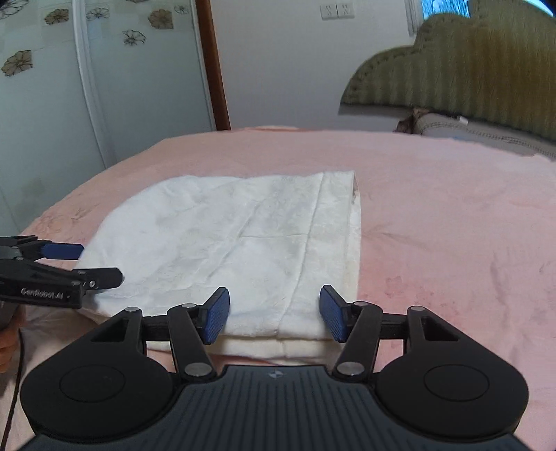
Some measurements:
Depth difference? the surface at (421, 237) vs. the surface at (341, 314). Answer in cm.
14.2
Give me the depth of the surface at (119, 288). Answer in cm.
18.0
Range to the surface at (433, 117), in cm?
85.6
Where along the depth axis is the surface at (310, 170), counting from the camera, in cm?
40.7
